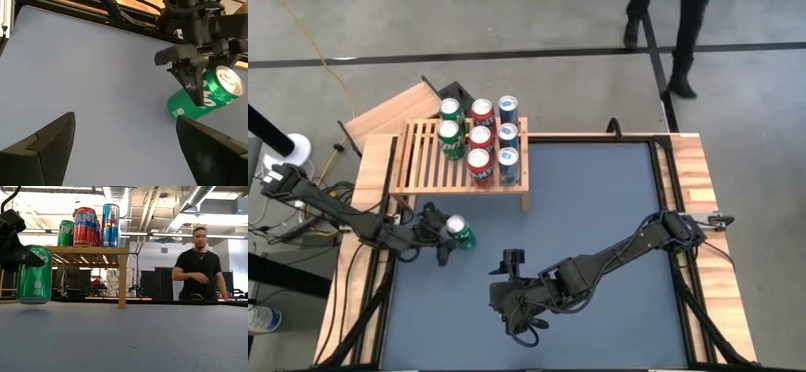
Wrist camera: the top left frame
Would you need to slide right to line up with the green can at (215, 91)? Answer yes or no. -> yes
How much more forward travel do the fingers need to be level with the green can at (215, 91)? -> 143 mm
